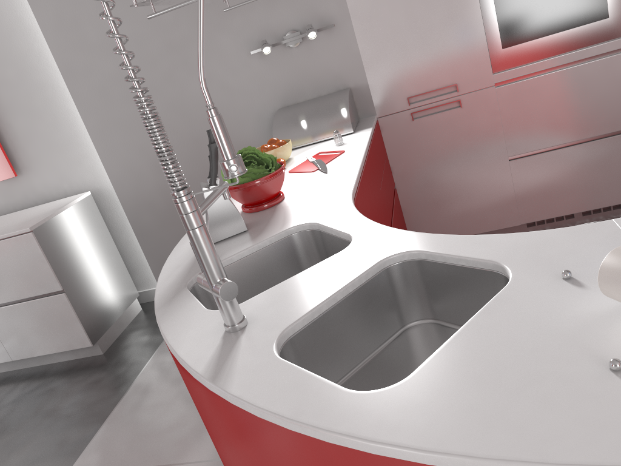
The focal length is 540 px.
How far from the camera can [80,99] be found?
3085 millimetres

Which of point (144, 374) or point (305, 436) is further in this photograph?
point (144, 374)

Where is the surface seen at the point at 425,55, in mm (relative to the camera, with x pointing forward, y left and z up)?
(2668, -570, 880)

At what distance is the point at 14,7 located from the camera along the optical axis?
3149mm

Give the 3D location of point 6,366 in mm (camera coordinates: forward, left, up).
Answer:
(3456, 1950, -855)

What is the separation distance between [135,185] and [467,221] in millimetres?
1958

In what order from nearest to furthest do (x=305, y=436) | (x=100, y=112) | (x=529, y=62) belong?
(x=305, y=436)
(x=529, y=62)
(x=100, y=112)

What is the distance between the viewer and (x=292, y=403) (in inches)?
32.8

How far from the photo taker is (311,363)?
109cm

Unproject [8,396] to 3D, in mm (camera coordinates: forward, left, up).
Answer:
(3143, 1767, -955)

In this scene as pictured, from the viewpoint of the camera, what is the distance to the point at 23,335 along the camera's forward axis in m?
3.26

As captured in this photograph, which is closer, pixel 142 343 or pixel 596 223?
pixel 596 223

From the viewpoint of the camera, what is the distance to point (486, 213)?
294cm

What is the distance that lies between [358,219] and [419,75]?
1.50m

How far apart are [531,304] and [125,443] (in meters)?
2.07

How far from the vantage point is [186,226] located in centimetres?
103

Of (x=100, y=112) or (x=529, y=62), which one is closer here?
(x=529, y=62)

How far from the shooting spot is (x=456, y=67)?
2665 millimetres

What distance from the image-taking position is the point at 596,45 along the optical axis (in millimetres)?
2522

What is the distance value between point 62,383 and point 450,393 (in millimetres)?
2921

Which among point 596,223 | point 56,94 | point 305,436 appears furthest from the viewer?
point 56,94

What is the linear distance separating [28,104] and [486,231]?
2893mm

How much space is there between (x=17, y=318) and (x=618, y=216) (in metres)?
3.46
